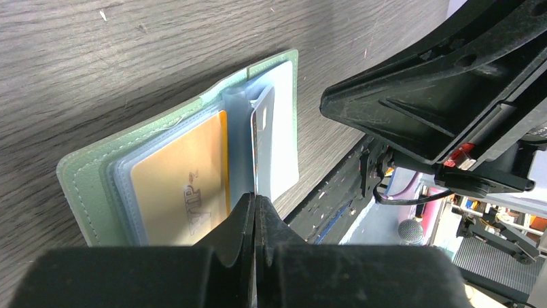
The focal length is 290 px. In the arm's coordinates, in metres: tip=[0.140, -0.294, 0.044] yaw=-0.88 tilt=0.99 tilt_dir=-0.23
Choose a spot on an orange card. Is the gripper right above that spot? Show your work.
Orange card: pixel (174, 187)
Going straight down, the gripper lands at: (209, 183)
Error right in the picture ≈ -0.046 m
Error up in the picture ≈ 0.023 m
Picture right, in the arm's axes = (cos(yaw), sin(yaw)) = (cos(-0.88), sin(-0.88)) = (0.637, -0.771)
Picture up, in the arm's axes = (-sin(yaw), cos(yaw)) = (0.771, 0.637)
Move = error right × picture right + error up × picture up = -0.046 × (0.637, -0.771) + 0.023 × (0.771, 0.637) = (-0.012, 0.050) m
Target = tip + move = (0.140, -0.294) + (-0.012, 0.050) = (0.128, -0.244) m
Length of the move = √((-0.012)² + 0.050²) = 0.051 m
Lined up (within 0.02 m)? 0.051 ≥ 0.02, so no
